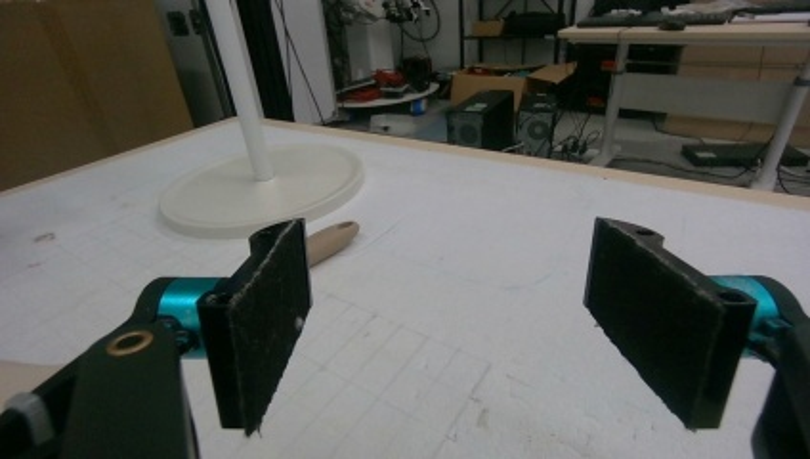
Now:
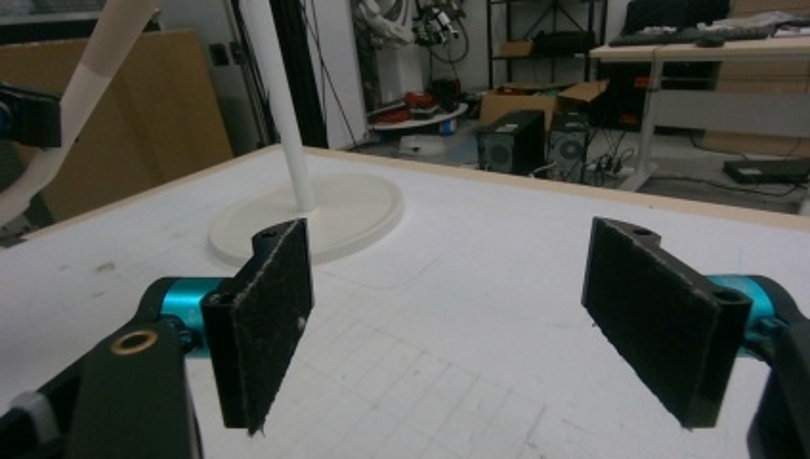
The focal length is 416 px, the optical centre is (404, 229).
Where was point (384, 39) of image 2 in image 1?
[354, 14]
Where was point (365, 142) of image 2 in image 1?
[334, 120]
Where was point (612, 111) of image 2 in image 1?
[578, 94]
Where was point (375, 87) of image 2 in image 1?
[345, 63]
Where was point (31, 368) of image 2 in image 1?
out of view
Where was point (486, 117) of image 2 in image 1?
[456, 97]
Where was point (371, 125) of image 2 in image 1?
[340, 103]
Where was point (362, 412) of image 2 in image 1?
[309, 373]
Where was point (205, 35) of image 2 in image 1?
[162, 2]
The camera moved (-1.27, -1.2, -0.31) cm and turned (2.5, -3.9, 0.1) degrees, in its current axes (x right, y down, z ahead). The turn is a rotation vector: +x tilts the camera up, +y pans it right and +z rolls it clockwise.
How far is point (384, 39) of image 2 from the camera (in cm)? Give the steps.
Match in image 1: (354, 14)
Lens distortion: small
Without the rotation = (354, 14) rotated by (-2.5, 3.9, -0.1) degrees = (383, 38)
Parallax in x = 383 − 384 = -1 px, too small to triangulate
Estimated depth ≈ 284.3 cm
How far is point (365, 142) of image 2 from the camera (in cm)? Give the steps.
Match in image 1: (334, 120)
Lens distortion: small
Without the rotation = (334, 120) rotated by (-2.5, 3.9, -0.1) degrees = (363, 140)
Parallax in x = 363 − 365 = -2 px, too small to triangulate
Estimated depth ≈ 288.0 cm
